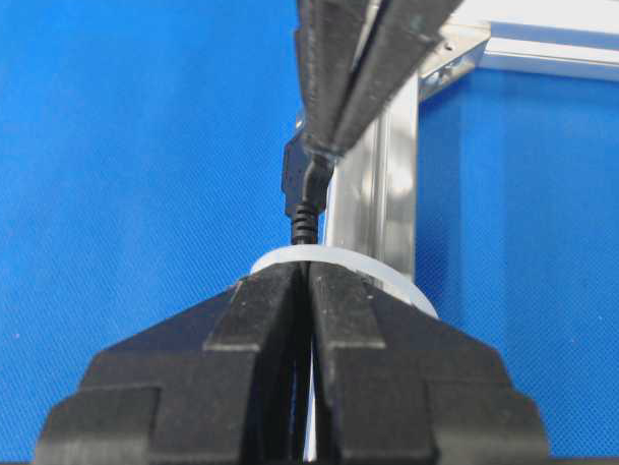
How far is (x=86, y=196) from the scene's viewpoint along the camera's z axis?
0.247 metres

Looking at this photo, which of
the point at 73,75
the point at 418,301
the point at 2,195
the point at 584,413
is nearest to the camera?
the point at 418,301

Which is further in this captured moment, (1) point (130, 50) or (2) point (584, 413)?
(1) point (130, 50)

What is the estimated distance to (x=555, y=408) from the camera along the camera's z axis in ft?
0.702

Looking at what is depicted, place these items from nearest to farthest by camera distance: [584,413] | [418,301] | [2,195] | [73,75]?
[418,301]
[584,413]
[2,195]
[73,75]

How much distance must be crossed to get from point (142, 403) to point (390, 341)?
0.126 feet

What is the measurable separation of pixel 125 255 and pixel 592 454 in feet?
0.555

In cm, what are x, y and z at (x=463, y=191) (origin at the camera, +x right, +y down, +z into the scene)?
(5.9, -1.5, 25.2)

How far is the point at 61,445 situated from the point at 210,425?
0.018 m

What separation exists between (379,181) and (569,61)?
0.339 ft

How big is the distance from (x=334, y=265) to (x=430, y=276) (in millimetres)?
101

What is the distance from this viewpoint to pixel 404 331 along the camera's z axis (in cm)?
10.4

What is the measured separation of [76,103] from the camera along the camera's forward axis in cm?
26.7

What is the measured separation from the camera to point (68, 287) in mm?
229

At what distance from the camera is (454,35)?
258mm

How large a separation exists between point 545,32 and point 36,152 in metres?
0.205

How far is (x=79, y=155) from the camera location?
255 mm

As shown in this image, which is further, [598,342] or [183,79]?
[183,79]

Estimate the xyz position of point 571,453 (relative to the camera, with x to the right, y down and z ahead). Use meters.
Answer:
(0.083, 0.070, 0.208)

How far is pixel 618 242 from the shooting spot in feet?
0.800

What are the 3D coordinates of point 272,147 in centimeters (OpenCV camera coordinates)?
(-1.4, -3.3, 26.0)

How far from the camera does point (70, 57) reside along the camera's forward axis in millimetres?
279
